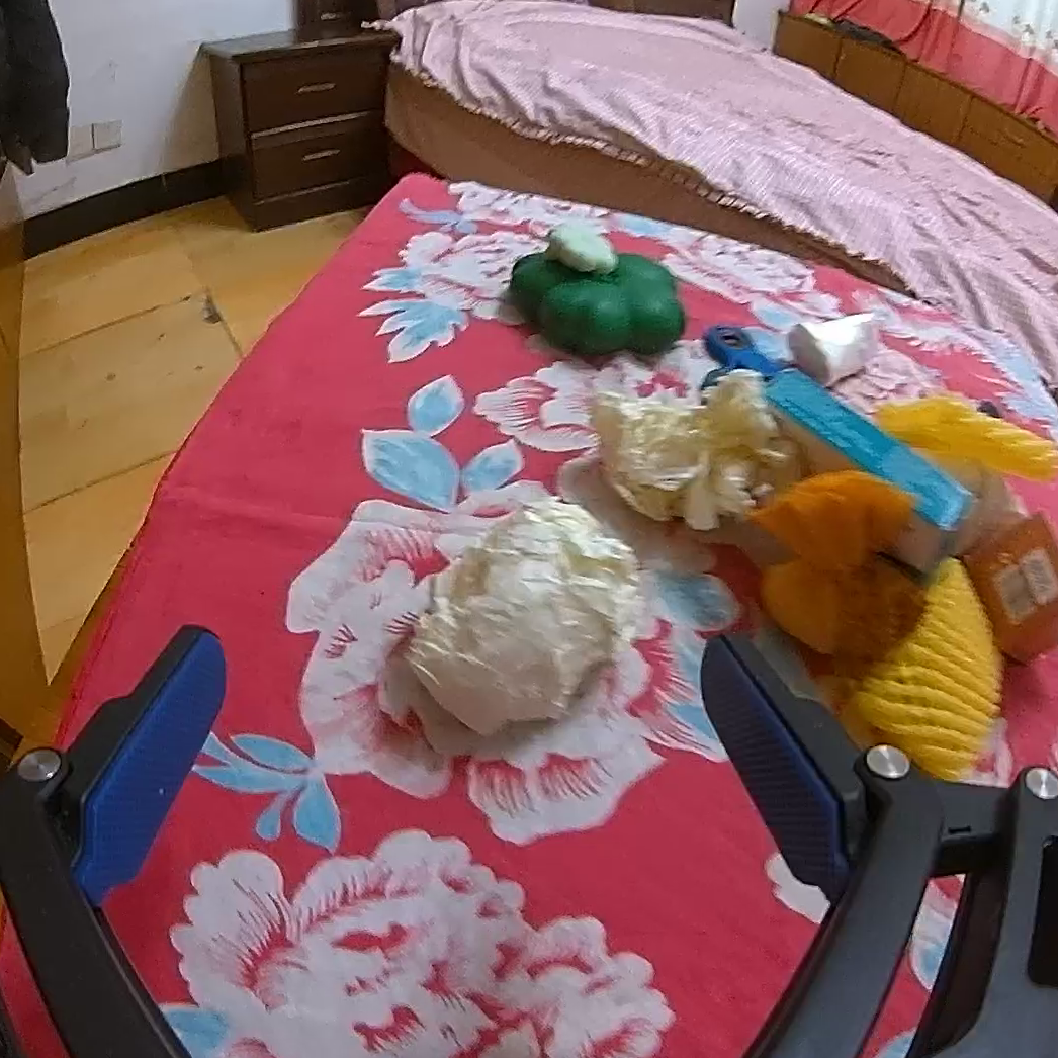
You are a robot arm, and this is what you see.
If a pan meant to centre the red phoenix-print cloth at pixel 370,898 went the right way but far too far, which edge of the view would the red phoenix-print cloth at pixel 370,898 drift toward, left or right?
Right.
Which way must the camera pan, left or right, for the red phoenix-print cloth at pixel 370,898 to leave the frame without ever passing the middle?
Right.
